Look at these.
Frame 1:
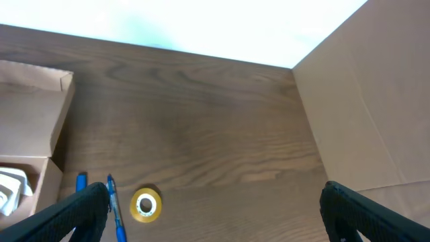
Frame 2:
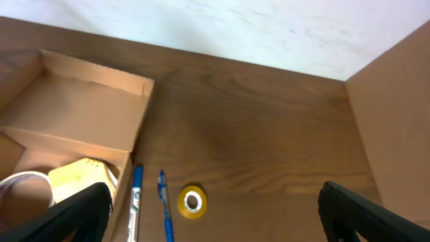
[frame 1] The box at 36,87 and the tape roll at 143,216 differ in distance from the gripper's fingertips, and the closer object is the tape roll.
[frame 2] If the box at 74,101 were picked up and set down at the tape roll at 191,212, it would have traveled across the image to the right.
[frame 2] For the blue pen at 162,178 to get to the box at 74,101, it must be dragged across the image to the left.
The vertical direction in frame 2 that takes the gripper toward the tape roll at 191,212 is down.
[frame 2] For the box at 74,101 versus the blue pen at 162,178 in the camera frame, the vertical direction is up.
